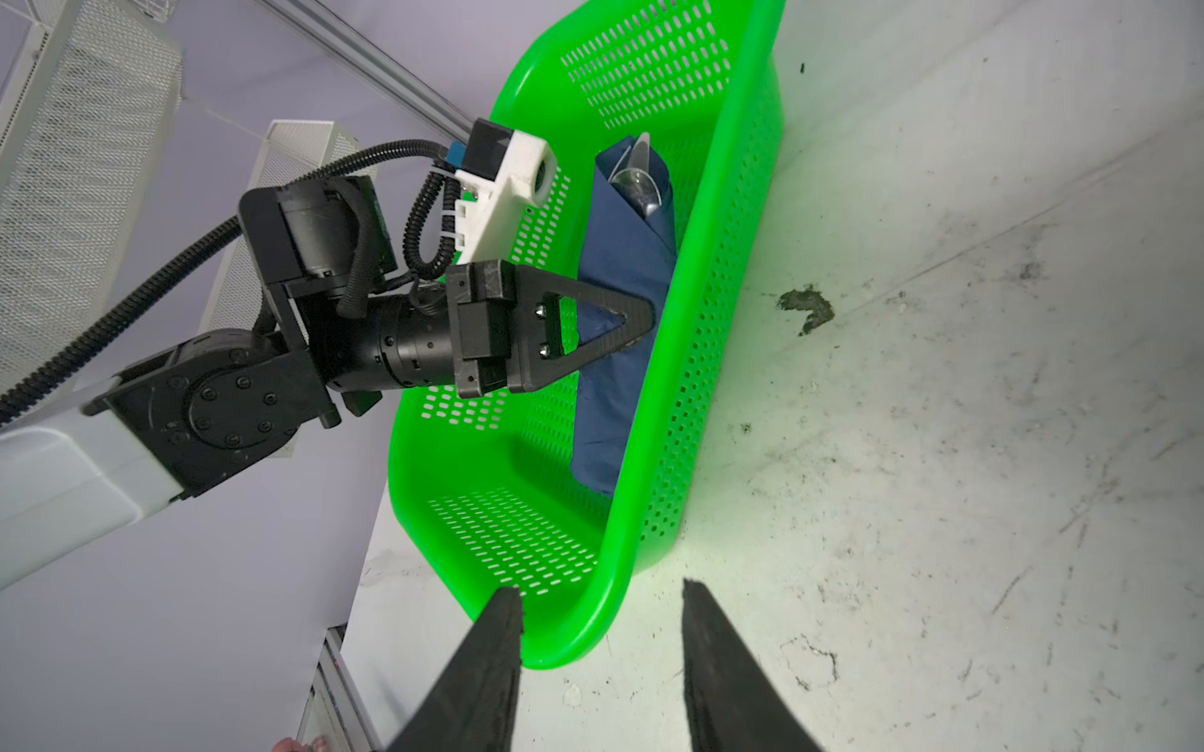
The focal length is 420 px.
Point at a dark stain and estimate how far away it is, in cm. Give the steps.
Location: (804, 306)
Opposite edges: (790, 290), (820, 325)
Apparent size = √((820 − 790)² + (325 − 290)²) = 46 px
Actual size ≈ 2.5 cm
Depth = focal length × actual size ÷ apparent size = 420 × 2.5 ÷ 46 = 22.8 cm
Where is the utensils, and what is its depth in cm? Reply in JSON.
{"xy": [642, 175], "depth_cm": 24.6}
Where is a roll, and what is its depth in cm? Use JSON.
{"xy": [618, 404], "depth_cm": 25.1}
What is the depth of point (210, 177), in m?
0.476
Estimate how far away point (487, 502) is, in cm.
33.7
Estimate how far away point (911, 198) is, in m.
0.217
